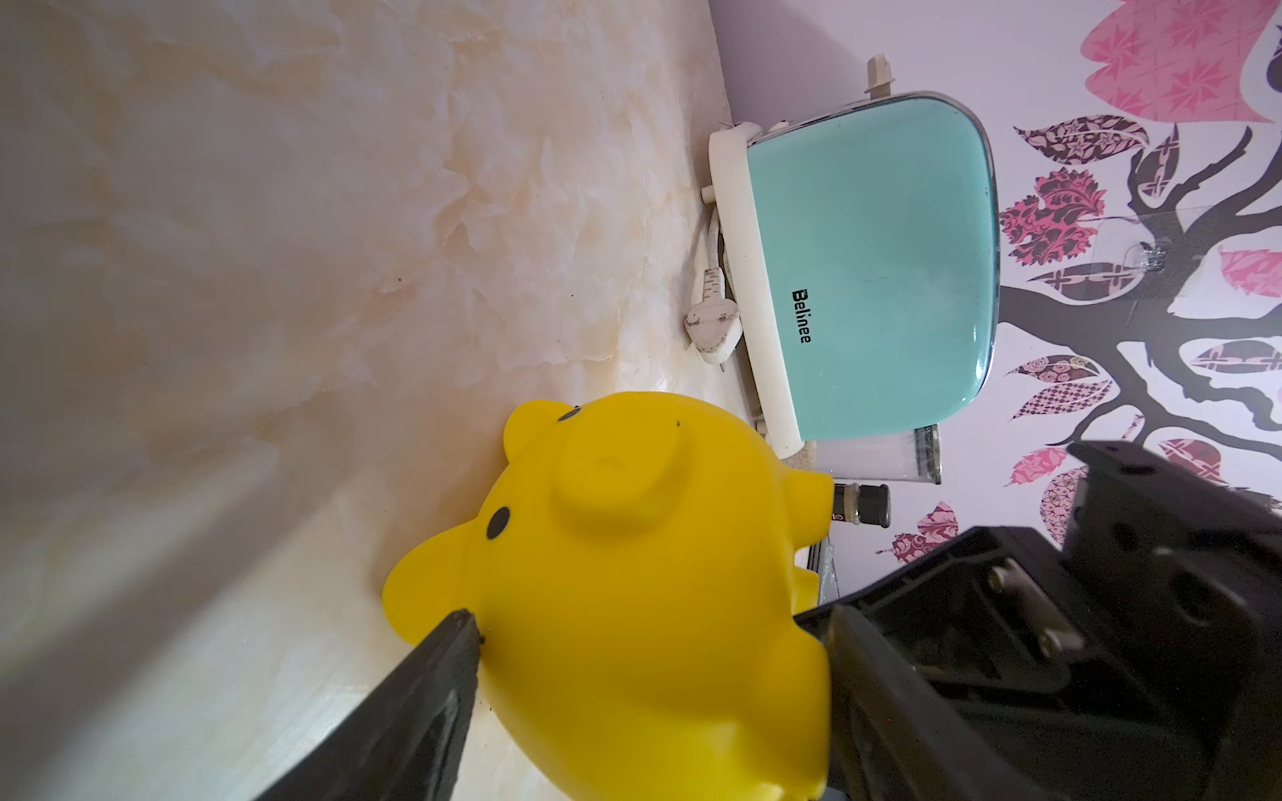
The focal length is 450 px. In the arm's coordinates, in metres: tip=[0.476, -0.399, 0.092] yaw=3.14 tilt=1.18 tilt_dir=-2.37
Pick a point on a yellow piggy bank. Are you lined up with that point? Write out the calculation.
Yellow piggy bank: pixel (621, 571)
Where the gripper would land if it went straight down: (645, 636)
Gap right in the image ≈ -0.008 m
Gap up in the image ≈ 0.013 m
Image right, in the arm's axes = (cos(yaw), sin(yaw)) = (cos(3.14), sin(3.14)) = (-1.000, 0.002)
Image up, in the arm's axes = (-sin(yaw), cos(yaw)) = (-0.002, -1.000)
Move = gap right × image right + gap up × image up = -0.008 × (-1.000, 0.002) + 0.013 × (-0.002, -1.000) = (0.008, -0.013) m
Goal = tip + move = (0.476, -0.399) + (0.008, -0.013) = (0.484, -0.412) m
Length of the move = √(0.008² + (-0.013)²) = 0.015 m
Lined up (within 0.02 m)? 0.015 < 0.02, so yes
